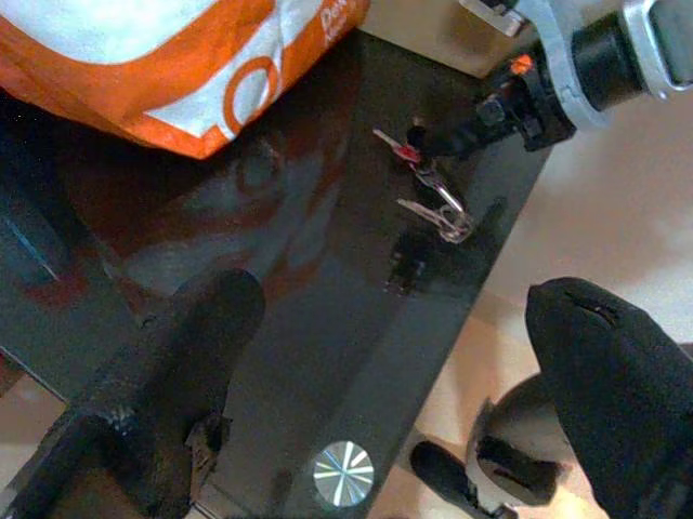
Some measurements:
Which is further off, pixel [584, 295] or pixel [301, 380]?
Pixel [301, 380] lies farther out.
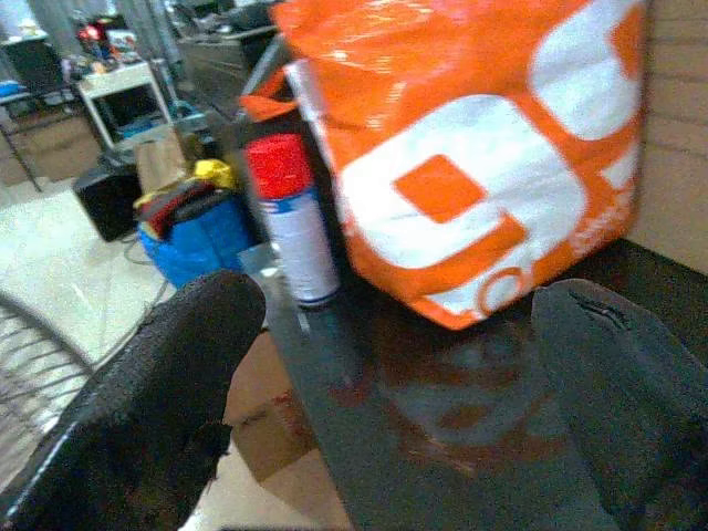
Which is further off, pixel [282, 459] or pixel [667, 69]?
Pixel [282, 459] lies farther out.
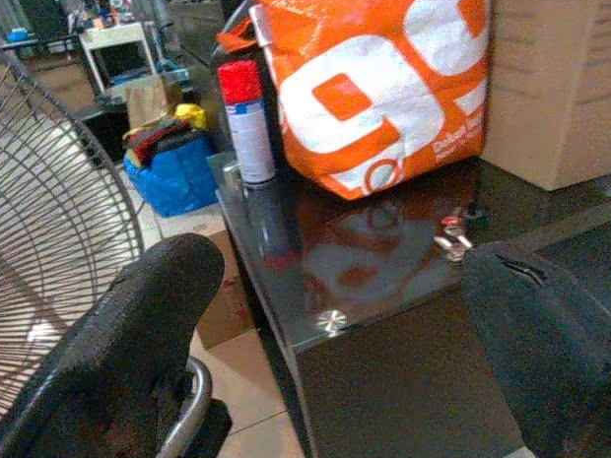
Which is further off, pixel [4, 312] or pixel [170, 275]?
Pixel [4, 312] lies farther out.
